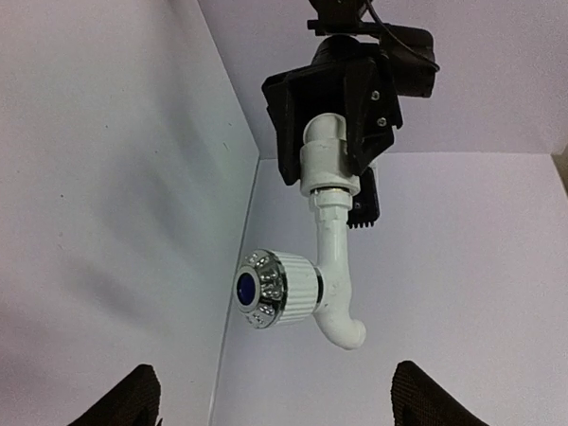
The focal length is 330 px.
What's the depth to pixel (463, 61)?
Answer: 632 millimetres.
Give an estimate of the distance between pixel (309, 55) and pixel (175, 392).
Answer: 722 millimetres.
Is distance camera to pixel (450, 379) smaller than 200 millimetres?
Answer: No.
